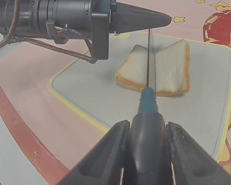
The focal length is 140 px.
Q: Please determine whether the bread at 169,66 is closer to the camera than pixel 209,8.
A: Yes.
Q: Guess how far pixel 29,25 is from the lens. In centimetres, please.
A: 13.9 centimetres.
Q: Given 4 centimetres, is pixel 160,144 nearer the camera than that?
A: No.
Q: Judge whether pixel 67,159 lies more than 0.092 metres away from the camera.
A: Yes.
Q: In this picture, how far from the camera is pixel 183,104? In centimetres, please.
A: 15.6 centimetres.
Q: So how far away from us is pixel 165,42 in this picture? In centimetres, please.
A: 23.7 centimetres.
